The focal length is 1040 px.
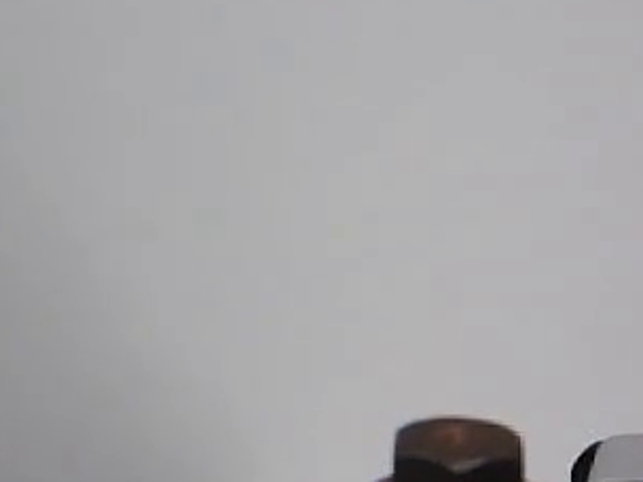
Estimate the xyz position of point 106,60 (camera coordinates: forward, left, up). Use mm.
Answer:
(851, 166, 140)

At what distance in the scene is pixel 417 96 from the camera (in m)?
0.732

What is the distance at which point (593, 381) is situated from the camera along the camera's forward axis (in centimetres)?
70.6

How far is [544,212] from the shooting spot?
0.703m

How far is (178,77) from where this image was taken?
2.705 ft

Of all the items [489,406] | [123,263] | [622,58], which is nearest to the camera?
[622,58]

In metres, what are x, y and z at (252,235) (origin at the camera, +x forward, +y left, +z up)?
(0.825, 0.053, 0.004)

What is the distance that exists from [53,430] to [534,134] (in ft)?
1.720

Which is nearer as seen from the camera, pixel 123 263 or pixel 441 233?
pixel 441 233

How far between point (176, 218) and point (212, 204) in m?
0.038

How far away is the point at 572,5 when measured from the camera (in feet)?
2.182

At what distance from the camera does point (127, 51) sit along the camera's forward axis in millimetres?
840

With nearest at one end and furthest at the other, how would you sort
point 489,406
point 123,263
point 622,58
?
point 622,58
point 489,406
point 123,263

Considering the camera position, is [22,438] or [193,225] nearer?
[193,225]

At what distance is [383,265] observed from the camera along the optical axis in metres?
0.775

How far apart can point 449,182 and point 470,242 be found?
0.045m

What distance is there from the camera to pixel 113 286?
35.46 inches

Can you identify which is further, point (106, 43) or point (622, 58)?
point (106, 43)

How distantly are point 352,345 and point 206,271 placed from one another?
0.137 m

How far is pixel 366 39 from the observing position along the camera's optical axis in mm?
742

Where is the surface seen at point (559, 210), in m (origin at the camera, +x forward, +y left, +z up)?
(0.697, -0.161, 0.021)

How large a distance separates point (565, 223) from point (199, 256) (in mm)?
307

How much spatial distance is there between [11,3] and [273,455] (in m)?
0.419
